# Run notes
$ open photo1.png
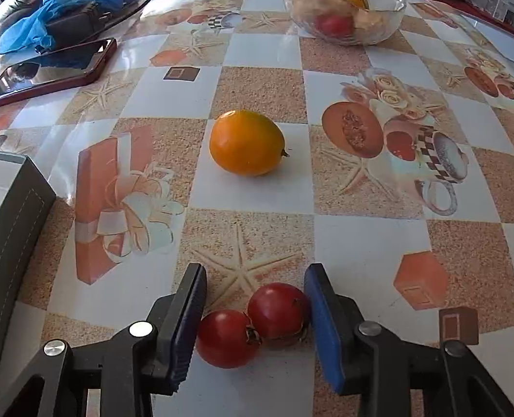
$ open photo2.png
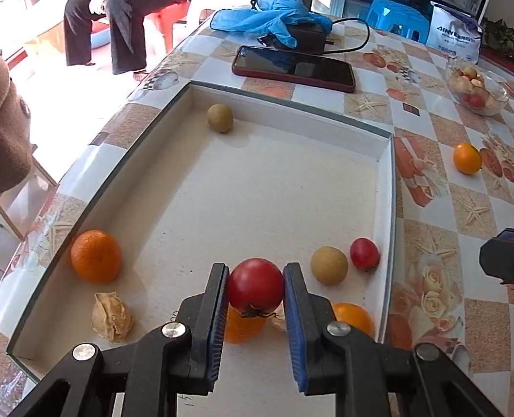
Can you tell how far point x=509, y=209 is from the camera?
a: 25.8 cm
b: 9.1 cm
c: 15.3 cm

a: 25.8 cm

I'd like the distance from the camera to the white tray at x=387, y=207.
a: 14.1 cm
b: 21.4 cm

b: 21.4 cm

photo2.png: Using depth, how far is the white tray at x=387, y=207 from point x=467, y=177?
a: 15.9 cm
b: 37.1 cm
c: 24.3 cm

a: 15.9 cm

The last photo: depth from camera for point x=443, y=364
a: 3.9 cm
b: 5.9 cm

b: 5.9 cm

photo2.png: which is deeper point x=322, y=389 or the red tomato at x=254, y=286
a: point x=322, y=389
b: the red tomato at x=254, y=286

b: the red tomato at x=254, y=286

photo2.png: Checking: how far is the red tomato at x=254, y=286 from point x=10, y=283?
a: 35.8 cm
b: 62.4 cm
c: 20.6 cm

c: 20.6 cm

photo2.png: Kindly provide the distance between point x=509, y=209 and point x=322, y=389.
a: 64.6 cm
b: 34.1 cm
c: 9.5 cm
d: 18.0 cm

b: 34.1 cm

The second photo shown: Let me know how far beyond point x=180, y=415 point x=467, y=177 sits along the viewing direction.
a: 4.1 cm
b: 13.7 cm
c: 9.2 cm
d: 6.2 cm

b: 13.7 cm

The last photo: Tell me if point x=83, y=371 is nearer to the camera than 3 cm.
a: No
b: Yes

a: No

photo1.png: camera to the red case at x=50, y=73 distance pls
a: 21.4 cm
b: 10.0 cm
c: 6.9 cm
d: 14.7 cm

a: 21.4 cm

